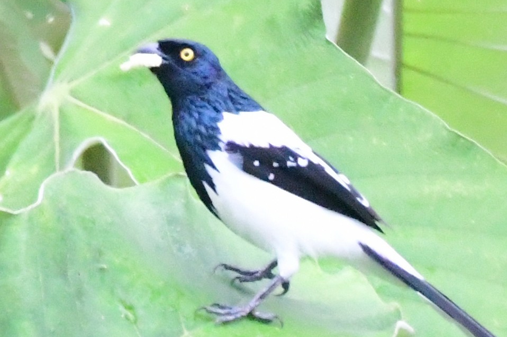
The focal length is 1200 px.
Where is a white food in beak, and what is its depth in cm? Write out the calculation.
Position in the image: (142, 61)
Edges: (119, 65), (161, 58)
Size in pixels = √((161 − 119)² + (65 − 58)²) = 43 px
Physical size ≈ 2.1 cm
Distance = focal length × physical size / size in pixels = 1200 × 2.1 / 43 = 58.6 cm
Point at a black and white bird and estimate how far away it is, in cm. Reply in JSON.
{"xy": [273, 185], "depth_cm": 59.2}
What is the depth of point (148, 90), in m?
0.705
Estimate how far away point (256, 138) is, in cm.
58.6
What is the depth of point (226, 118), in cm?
59.5
